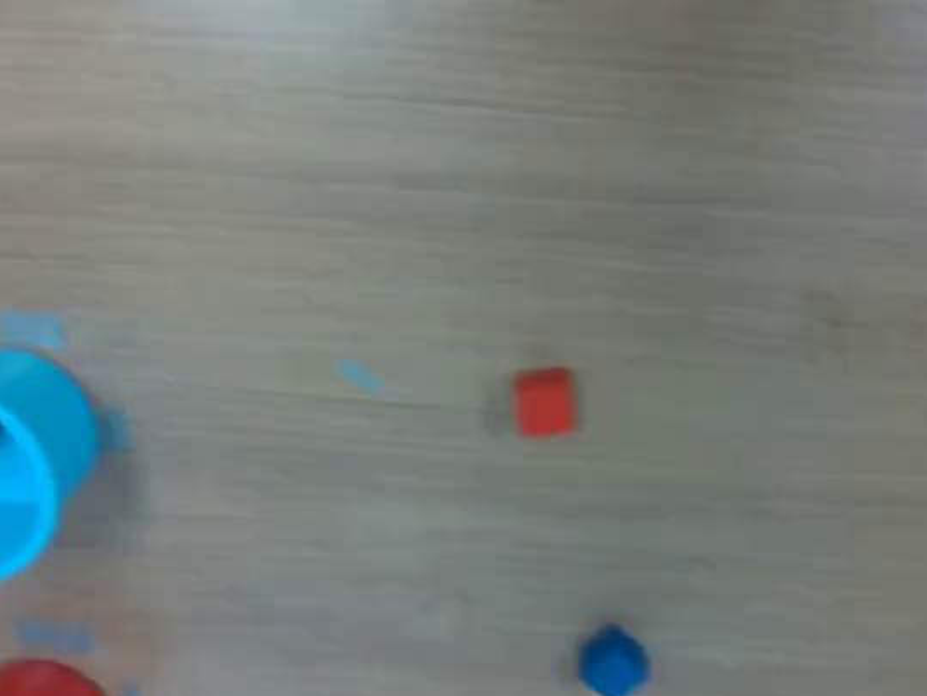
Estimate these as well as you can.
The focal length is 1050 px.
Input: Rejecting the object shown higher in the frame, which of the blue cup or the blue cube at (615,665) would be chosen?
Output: The blue cube.
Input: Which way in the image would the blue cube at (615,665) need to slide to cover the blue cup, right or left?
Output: Left.
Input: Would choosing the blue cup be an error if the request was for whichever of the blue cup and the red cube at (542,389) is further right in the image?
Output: Yes.
